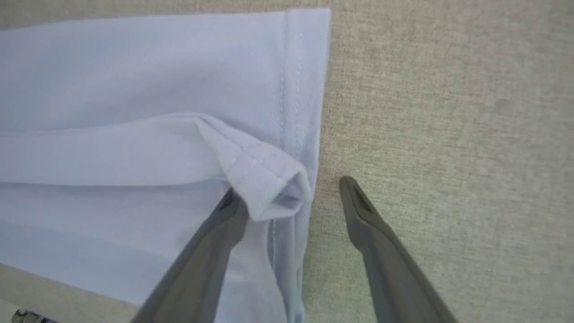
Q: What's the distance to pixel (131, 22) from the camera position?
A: 11.7 centimeters.
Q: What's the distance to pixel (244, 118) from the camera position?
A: 11.1 centimeters.
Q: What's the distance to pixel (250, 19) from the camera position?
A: 10.6 centimeters.
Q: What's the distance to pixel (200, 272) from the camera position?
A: 6.3 centimeters.
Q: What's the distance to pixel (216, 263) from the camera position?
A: 6.8 centimeters.
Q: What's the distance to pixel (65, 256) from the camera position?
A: 13.8 centimeters.
